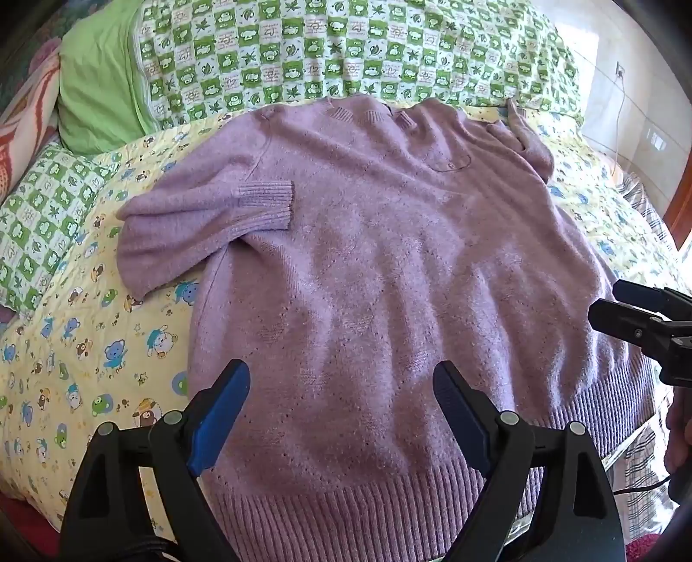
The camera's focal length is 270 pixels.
How far apart are the surface at (269, 377) and the surface at (426, 431) in real space, point to point, in m?
0.132 m
How much is the distance from the surface at (246, 474) to the surface at (478, 138), in m?
0.564 m
Straight-line distance, the surface at (358, 210) to the surface at (450, 263), in m?
0.118 m
What depth does the camera see the surface at (246, 474) at, in m?
0.158 m
Less than 0.1 m between the lens and the surface at (426, 431)?
no
Give me the depth of the surface at (478, 138). (Unit: m)
0.376 m
